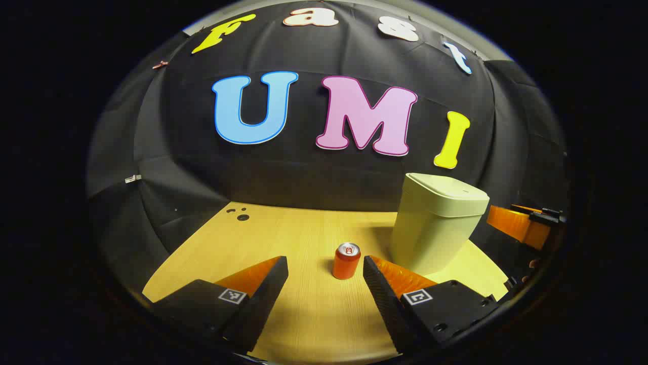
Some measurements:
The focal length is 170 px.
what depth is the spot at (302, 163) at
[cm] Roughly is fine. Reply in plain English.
61 cm or so.
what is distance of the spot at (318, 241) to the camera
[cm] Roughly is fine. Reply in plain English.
Looks like 52 cm.
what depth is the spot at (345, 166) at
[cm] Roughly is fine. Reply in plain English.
Its depth is about 61 cm.
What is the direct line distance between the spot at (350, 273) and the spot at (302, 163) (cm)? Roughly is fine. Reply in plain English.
Around 46 cm.
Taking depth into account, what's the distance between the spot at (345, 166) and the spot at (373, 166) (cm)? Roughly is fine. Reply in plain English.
I'd say 11 cm.
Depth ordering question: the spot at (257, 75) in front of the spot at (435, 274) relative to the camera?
No.
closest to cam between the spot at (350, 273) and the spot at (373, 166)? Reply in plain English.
The spot at (350, 273).
